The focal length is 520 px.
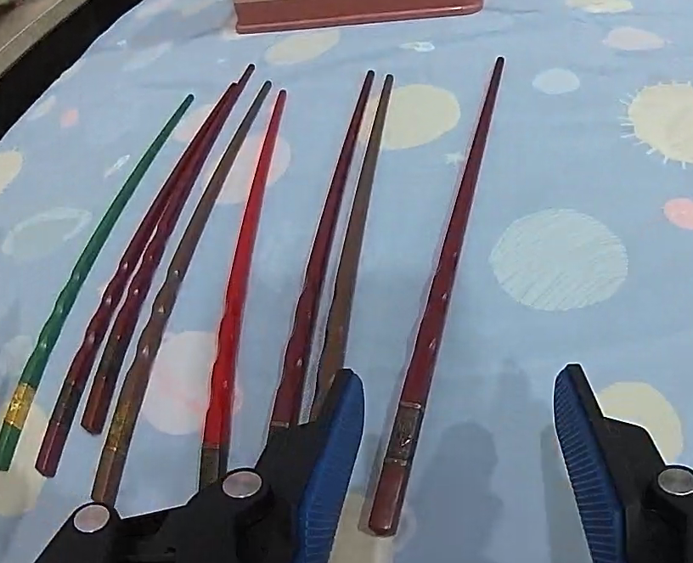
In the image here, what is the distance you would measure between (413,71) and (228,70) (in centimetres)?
12.9

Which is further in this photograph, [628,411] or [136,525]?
[628,411]

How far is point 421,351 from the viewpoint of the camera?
0.17 metres

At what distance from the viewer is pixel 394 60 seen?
0.28 m

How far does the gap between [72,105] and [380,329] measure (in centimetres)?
33.6

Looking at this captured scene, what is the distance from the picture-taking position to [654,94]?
219mm

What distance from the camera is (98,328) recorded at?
8.25 inches

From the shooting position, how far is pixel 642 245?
6.69 inches

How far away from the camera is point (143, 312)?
209 mm

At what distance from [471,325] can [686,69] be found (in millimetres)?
201

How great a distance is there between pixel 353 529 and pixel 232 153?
18.9cm

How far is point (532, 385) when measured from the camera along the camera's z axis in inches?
5.97

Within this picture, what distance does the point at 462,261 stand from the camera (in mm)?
187

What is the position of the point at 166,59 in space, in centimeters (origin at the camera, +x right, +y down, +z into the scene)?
(-14.7, -16.6, 36.7)

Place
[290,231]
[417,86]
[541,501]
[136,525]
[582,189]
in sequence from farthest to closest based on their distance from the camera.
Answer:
1. [417,86]
2. [290,231]
3. [582,189]
4. [541,501]
5. [136,525]

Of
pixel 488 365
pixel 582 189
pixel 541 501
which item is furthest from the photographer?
pixel 582 189

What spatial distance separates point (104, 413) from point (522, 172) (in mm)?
194

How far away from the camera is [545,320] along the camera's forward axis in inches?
6.44

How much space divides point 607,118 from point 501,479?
173mm

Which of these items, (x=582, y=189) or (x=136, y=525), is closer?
(x=136, y=525)

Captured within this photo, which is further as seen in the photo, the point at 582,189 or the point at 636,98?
the point at 636,98

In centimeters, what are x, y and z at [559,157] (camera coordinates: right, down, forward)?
(8.9, -5.3, 20.7)

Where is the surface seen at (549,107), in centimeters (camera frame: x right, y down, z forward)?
(9.5, -8.4, 22.9)
